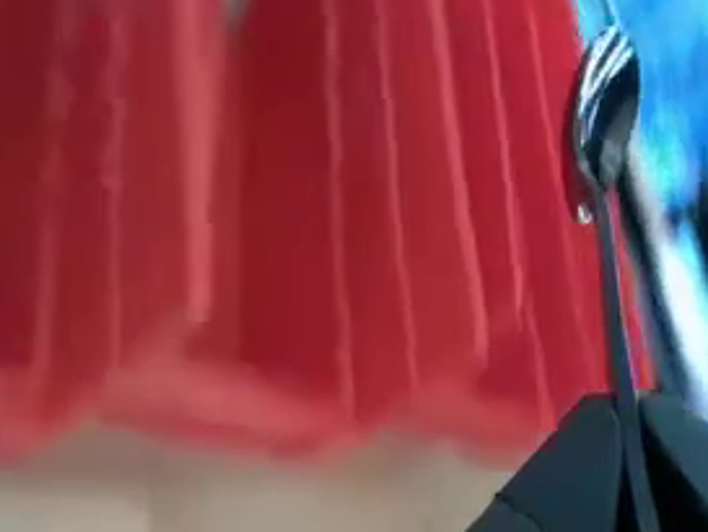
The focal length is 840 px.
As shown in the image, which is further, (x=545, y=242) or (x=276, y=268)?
(x=545, y=242)

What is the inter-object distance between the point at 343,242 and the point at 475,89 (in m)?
0.09

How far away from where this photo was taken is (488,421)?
14.25 inches

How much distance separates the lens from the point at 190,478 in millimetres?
291

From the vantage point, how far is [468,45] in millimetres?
359

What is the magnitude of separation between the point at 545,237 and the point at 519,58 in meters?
0.09

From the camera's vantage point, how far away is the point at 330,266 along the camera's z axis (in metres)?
0.31

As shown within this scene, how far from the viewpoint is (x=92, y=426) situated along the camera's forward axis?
10.79 inches

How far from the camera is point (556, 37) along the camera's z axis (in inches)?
16.48

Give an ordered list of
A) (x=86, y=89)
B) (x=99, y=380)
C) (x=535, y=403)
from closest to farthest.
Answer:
(x=99, y=380) → (x=86, y=89) → (x=535, y=403)

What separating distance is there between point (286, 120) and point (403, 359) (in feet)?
0.40

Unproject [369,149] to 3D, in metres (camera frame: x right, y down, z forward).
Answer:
(0.007, -0.044, 0.320)

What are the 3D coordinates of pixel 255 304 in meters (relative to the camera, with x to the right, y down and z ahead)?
(-0.034, 0.015, 0.322)

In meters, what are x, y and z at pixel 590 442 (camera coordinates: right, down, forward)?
(0.024, 0.018, 0.083)

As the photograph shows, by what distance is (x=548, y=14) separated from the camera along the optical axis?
1.370ft

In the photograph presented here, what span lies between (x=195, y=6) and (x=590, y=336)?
0.24m

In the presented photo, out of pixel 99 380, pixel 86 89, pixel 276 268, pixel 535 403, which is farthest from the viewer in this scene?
pixel 535 403

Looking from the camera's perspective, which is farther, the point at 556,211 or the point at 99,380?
the point at 556,211

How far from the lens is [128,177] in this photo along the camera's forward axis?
22.7 cm

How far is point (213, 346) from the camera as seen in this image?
31.0cm

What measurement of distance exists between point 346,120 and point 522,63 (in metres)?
0.11

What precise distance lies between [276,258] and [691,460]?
25.7 cm

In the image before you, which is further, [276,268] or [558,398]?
[558,398]
